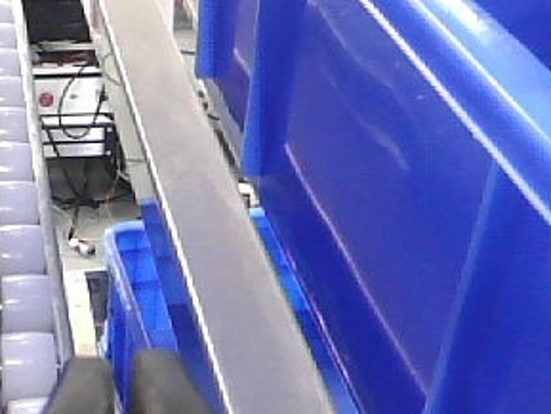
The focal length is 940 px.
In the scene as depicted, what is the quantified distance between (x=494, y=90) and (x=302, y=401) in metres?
0.113

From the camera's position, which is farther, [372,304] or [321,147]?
[321,147]

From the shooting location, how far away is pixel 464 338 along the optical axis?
0.267 metres

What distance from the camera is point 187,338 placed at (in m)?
0.333

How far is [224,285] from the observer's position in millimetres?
331

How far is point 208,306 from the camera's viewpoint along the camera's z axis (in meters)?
0.323

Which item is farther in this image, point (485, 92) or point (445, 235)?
point (445, 235)

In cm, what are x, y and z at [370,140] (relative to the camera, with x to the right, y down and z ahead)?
(3.3, -2.3, 33.9)

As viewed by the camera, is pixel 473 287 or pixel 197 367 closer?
pixel 473 287

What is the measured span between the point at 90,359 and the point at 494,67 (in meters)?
0.147

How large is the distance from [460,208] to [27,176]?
268mm

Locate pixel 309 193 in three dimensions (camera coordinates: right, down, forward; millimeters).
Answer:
(14, -6, 414)

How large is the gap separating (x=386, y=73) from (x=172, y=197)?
101 millimetres

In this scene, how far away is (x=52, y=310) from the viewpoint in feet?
1.329

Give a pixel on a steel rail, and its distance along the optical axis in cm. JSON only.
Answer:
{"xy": [185, 205], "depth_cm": 36.7}

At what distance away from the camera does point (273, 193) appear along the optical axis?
462mm

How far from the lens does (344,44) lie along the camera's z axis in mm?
351

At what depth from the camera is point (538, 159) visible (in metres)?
0.206
